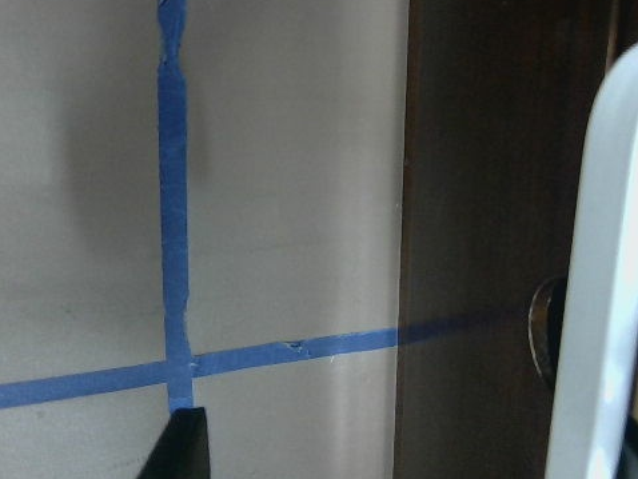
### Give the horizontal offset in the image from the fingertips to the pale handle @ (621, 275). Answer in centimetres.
4.1 right

